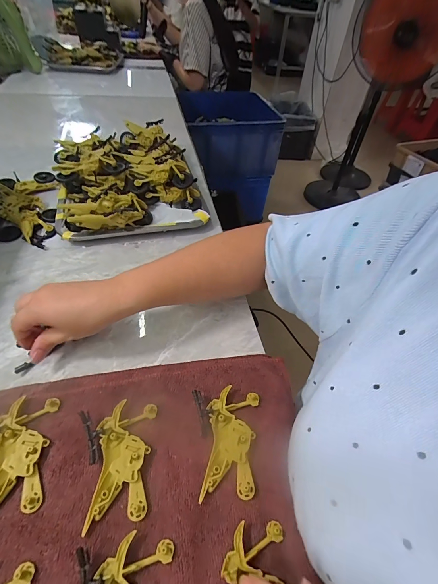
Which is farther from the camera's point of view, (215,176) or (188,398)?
(215,176)

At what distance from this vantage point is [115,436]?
0.278m

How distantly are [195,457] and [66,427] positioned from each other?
0.135 m

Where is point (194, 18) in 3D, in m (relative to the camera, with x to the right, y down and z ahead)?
(-0.107, -1.240, 1.355)

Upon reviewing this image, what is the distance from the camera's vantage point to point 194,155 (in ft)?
2.516

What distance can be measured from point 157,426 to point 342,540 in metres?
0.184

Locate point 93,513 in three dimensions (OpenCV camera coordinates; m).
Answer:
(-0.106, 0.186, 0.236)

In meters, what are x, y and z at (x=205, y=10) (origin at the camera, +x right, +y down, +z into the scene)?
(-0.060, -1.312, 1.394)

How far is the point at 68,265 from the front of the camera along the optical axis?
45.9 cm

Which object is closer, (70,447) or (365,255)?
(365,255)

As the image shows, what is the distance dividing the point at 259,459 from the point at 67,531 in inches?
6.85

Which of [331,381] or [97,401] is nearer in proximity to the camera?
[331,381]

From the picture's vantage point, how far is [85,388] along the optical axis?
0.316m

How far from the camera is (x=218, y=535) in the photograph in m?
0.235

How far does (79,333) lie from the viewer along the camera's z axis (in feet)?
1.018

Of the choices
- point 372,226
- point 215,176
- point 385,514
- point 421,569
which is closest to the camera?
point 421,569

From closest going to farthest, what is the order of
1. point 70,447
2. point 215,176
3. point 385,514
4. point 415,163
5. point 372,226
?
point 385,514, point 372,226, point 70,447, point 215,176, point 415,163

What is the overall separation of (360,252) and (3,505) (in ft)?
1.226

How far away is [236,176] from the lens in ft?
4.317

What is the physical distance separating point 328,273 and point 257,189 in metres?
1.165

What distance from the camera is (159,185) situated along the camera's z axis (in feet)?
1.875

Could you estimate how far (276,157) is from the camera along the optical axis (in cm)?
133.3

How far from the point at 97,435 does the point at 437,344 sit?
294 mm
